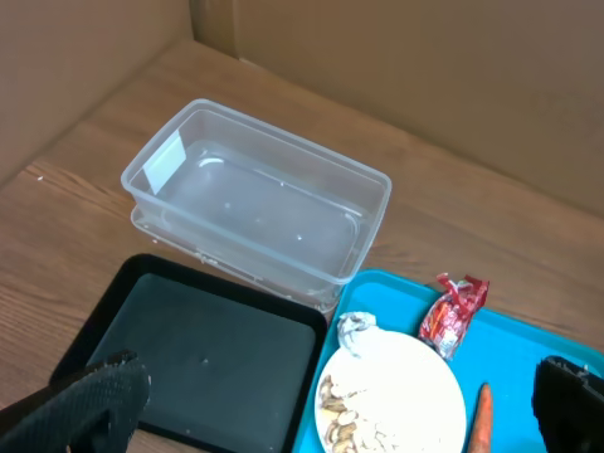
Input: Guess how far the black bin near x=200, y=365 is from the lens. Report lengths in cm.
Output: The black bin near x=200, y=365 sits about 50.8 cm away.
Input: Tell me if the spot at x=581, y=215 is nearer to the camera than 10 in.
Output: No.
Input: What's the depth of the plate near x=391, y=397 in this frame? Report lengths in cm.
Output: The depth is 49.8 cm.
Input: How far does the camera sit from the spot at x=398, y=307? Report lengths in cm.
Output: Looks like 57.1 cm.
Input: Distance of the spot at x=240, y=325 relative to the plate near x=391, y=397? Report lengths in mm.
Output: Approximately 212 mm.
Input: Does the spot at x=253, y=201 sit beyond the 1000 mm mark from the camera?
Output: No.
